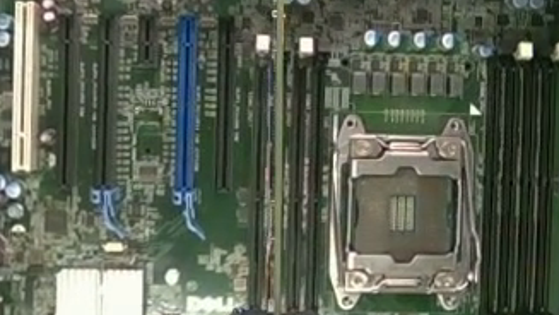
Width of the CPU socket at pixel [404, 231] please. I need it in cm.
~7.6 centimeters

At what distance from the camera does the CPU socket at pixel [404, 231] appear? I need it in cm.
~35.8 centimeters

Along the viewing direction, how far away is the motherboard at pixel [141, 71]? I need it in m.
~0.353 meters

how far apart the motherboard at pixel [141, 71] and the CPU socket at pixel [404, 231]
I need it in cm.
~16.3 centimeters

